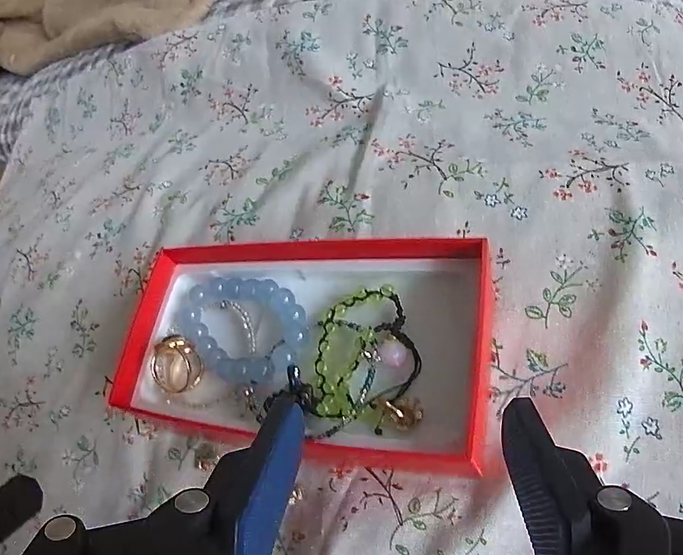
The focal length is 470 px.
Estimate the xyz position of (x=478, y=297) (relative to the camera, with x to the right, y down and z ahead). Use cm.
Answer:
(5.7, 0.8, 19.1)

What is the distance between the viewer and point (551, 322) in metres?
0.223

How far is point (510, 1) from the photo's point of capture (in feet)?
1.137

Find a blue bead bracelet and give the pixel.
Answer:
(237, 309)

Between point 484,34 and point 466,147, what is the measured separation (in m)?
0.135

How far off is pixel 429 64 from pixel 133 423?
0.355m

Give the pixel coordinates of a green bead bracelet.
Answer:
(343, 354)

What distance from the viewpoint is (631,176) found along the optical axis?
249 mm

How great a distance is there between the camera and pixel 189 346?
0.232 meters

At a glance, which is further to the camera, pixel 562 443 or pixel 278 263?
pixel 278 263

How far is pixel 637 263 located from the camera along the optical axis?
21.7 cm

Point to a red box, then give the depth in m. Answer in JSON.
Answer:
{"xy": [477, 377], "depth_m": 0.160}

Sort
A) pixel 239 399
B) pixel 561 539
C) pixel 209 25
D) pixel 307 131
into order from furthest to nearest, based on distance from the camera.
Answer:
1. pixel 209 25
2. pixel 307 131
3. pixel 239 399
4. pixel 561 539

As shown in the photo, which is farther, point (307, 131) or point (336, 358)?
point (307, 131)

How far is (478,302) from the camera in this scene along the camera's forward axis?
19.0cm

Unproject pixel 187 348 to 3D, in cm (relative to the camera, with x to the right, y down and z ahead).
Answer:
(-8.0, 3.5, 23.1)

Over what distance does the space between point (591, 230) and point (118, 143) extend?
47.1 centimetres

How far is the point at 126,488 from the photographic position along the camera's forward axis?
24.4 centimetres

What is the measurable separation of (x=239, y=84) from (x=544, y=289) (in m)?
0.352

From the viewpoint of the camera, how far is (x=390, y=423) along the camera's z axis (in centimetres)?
18.0
